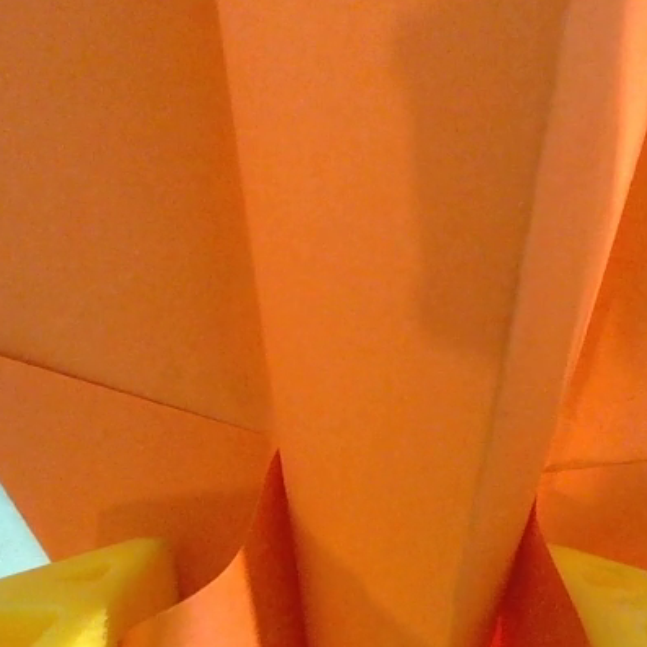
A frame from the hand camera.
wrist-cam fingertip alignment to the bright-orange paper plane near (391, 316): 0.5 centimetres right, 4.4 centimetres up
